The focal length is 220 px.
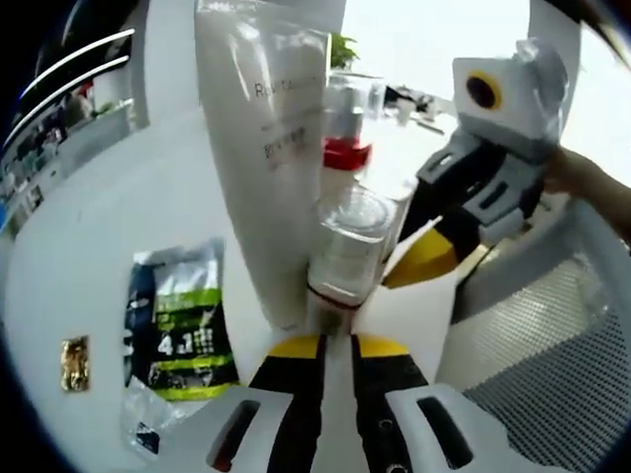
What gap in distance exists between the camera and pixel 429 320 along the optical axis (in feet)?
0.550

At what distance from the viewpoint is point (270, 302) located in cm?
11.0

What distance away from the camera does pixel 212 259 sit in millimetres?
205

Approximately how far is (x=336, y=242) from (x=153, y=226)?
0.912 feet

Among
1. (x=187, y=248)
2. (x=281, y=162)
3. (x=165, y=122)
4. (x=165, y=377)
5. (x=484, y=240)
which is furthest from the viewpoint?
(x=165, y=122)

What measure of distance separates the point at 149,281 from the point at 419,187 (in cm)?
25.8

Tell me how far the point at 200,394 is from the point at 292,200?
5.99 inches

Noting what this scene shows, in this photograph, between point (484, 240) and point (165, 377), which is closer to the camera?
point (484, 240)

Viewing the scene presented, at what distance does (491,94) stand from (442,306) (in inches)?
7.11

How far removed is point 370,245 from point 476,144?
128 millimetres

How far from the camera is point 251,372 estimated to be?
134 mm

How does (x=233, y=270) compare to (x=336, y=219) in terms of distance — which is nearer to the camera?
(x=336, y=219)

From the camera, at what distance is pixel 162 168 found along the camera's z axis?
36.2 centimetres

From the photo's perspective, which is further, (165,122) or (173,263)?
(165,122)

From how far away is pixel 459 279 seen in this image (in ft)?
0.671

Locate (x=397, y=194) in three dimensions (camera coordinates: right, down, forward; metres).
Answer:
(0.034, -0.018, 0.088)

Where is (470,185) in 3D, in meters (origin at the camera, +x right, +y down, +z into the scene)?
(0.114, -0.039, 0.133)

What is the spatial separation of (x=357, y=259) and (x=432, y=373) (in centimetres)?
13.6

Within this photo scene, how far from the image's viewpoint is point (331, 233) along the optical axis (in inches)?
2.94

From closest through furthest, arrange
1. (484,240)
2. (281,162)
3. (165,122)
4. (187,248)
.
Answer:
(281,162), (484,240), (187,248), (165,122)

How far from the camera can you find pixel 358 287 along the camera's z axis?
0.087 metres

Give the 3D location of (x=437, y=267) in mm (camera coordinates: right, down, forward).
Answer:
(67, 17, 109)

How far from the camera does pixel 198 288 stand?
179 mm
